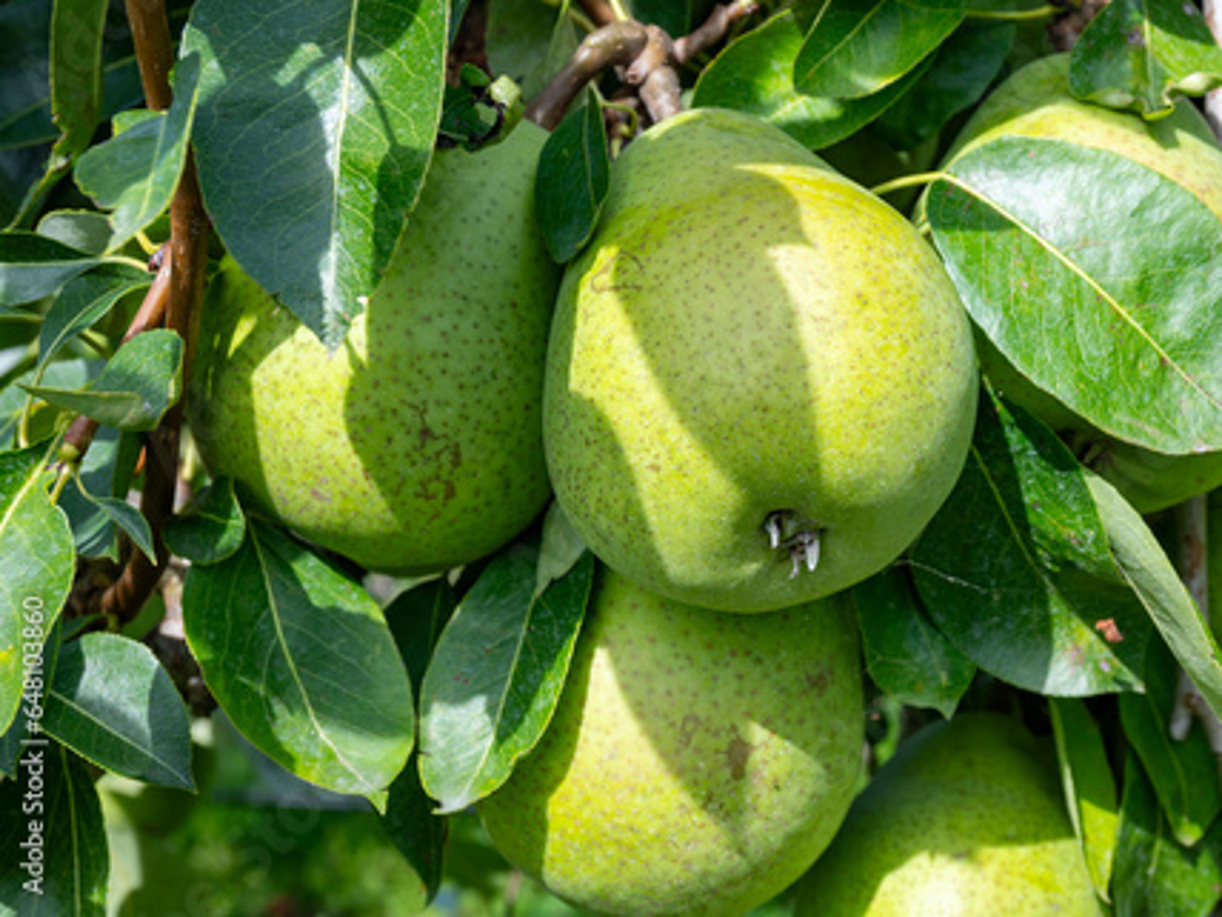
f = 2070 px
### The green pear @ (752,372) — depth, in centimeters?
36.0 centimeters.

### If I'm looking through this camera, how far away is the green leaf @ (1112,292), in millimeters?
393 millimeters.

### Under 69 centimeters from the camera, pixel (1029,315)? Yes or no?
Yes.

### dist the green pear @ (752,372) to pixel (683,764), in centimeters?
9.0 centimeters.

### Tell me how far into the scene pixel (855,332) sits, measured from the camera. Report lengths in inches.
14.3 inches.

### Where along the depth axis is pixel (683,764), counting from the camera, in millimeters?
408 millimeters.

